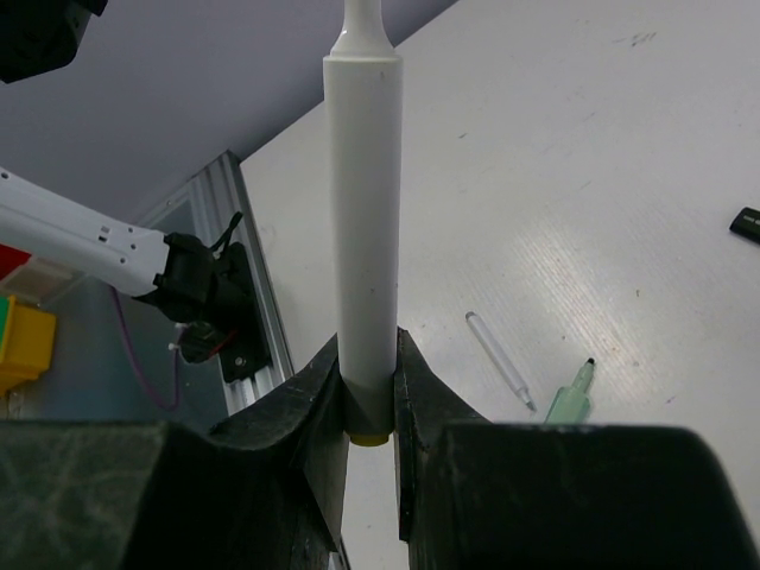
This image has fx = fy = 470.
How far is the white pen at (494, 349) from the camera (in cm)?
44.6
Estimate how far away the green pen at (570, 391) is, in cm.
38.9
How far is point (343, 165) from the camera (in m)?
0.082
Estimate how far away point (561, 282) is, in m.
0.452
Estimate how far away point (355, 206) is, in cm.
8.5
